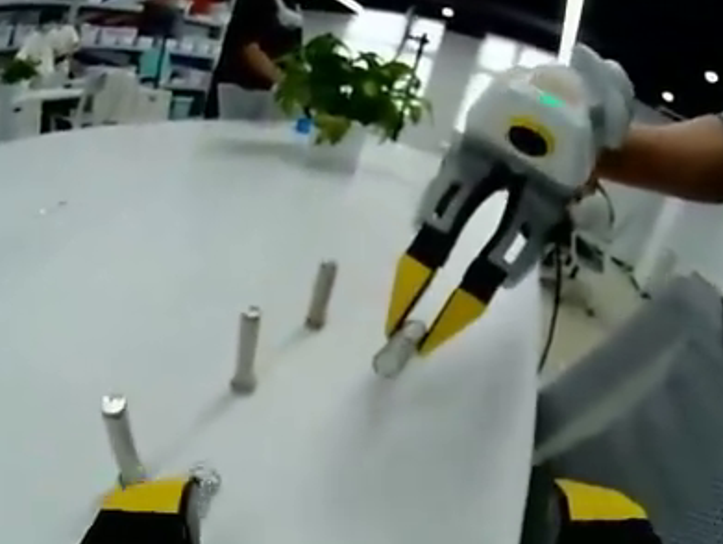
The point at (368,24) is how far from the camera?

4.54 meters

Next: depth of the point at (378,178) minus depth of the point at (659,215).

-2.72 meters

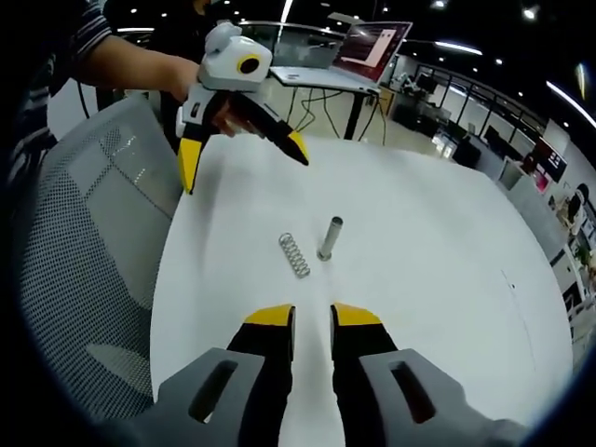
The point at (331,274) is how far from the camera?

0.21 meters

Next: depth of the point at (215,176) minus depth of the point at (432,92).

-3.12 meters

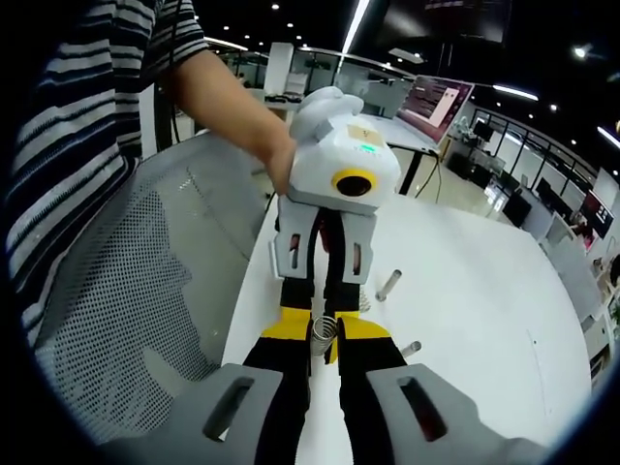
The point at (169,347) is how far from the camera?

0.15 meters

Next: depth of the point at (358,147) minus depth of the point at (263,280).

-0.16 meters

